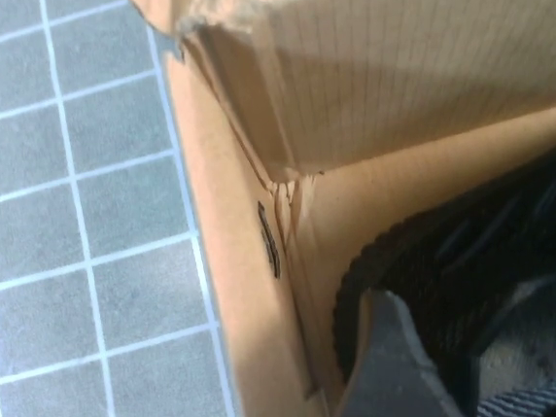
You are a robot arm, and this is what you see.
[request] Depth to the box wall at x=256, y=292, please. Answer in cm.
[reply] 12.2 centimetres
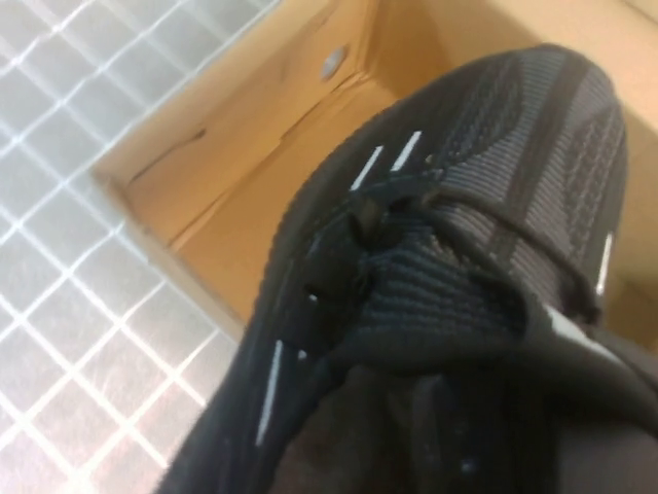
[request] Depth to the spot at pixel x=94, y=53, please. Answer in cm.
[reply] 45.2 centimetres
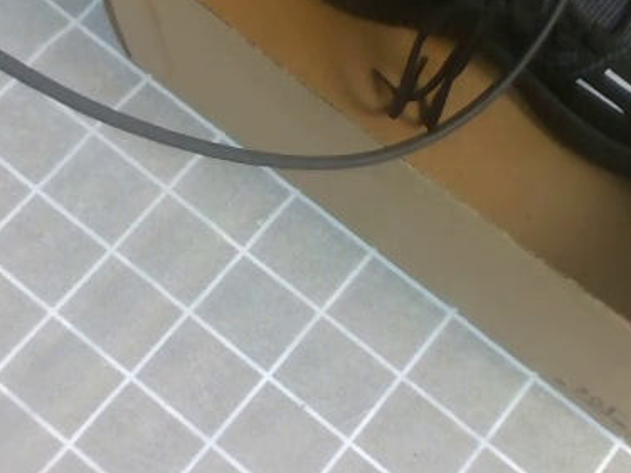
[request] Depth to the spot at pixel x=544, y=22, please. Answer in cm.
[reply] 45.0 centimetres
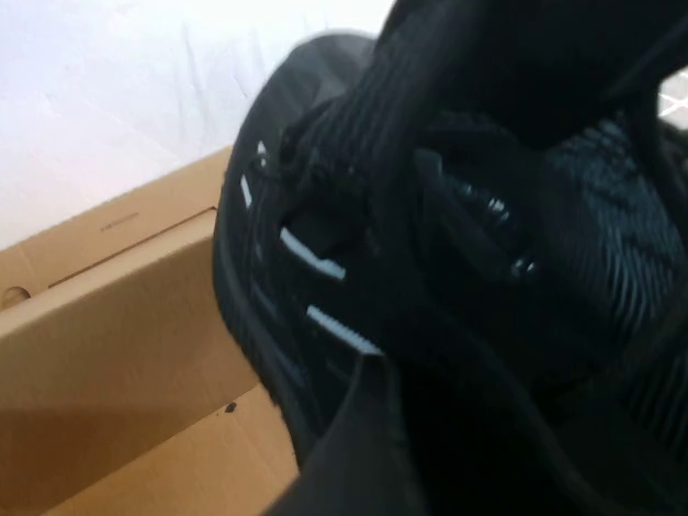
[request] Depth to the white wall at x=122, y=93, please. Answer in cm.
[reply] 48.4 centimetres
